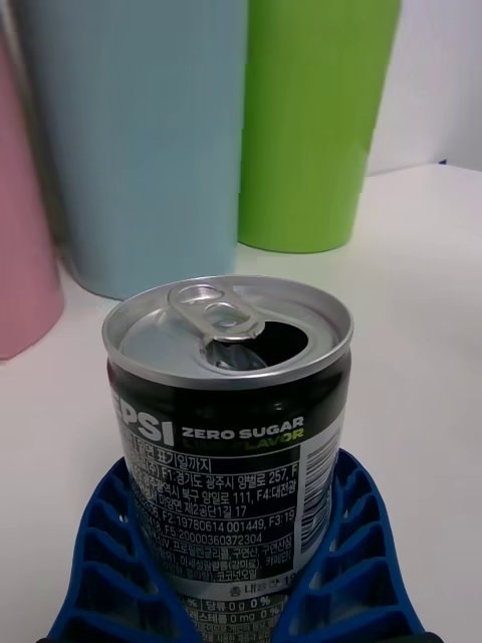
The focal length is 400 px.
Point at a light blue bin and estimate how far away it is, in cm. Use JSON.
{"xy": [143, 128], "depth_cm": 24.5}
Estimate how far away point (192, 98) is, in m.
0.246
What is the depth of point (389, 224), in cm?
49.0
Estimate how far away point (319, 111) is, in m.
0.331
